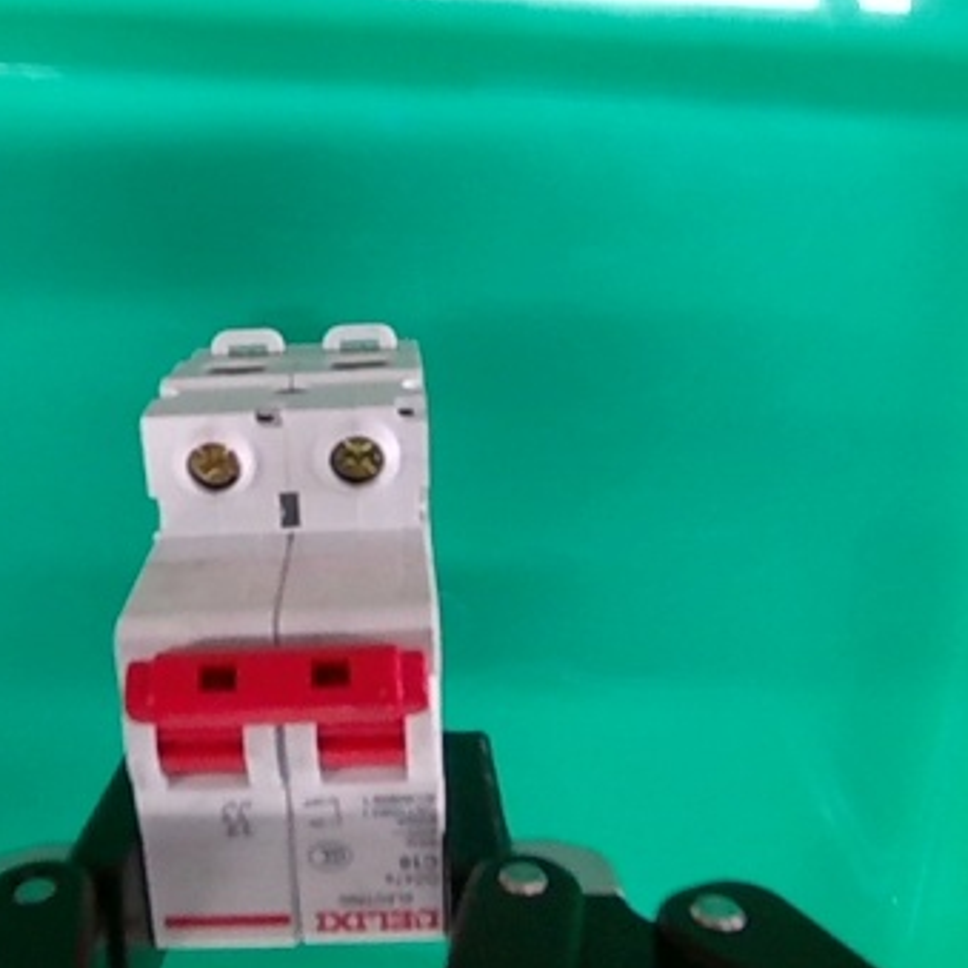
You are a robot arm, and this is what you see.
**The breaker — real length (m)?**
0.089 m

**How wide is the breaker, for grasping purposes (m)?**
0.037 m

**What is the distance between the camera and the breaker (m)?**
0.129 m

